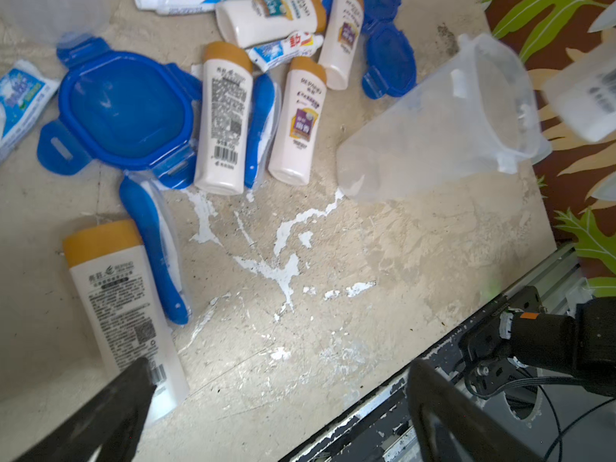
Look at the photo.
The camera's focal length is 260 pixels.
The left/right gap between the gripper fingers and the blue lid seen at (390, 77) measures 0.140 meters right.
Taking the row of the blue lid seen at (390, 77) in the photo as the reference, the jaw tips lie below it.
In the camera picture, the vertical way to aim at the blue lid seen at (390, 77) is up.
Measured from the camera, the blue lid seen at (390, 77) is 0.325 meters away.
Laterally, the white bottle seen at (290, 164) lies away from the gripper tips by 0.010 meters right.
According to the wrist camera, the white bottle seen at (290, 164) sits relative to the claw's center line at 0.033 meters up.
